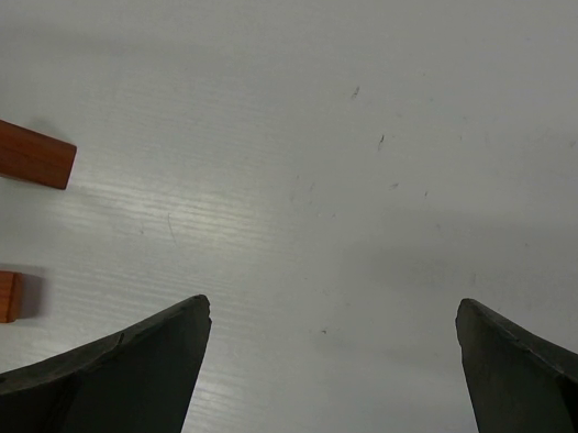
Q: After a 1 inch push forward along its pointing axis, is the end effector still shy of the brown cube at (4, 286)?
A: Yep.
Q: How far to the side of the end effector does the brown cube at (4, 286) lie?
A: Left 193 millimeters.
